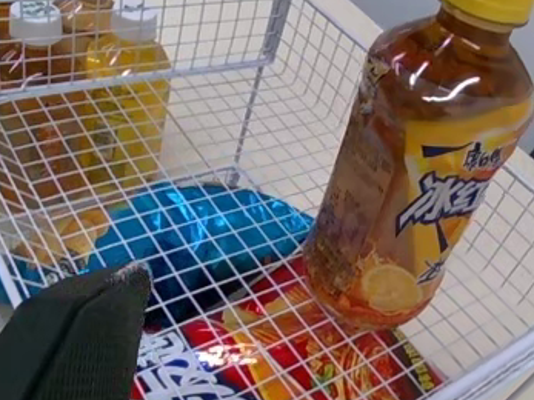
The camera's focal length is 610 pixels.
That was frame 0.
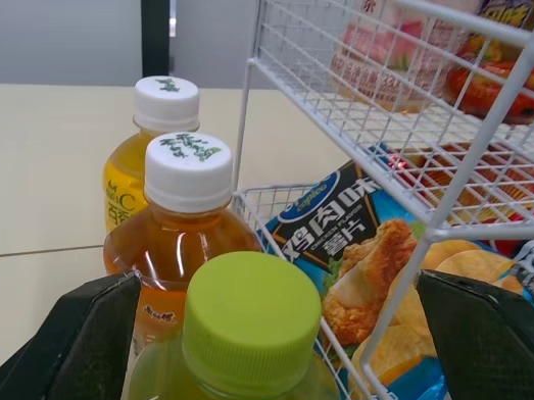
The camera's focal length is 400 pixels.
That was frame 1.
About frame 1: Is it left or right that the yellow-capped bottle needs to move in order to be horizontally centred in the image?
right
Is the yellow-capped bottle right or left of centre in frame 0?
right
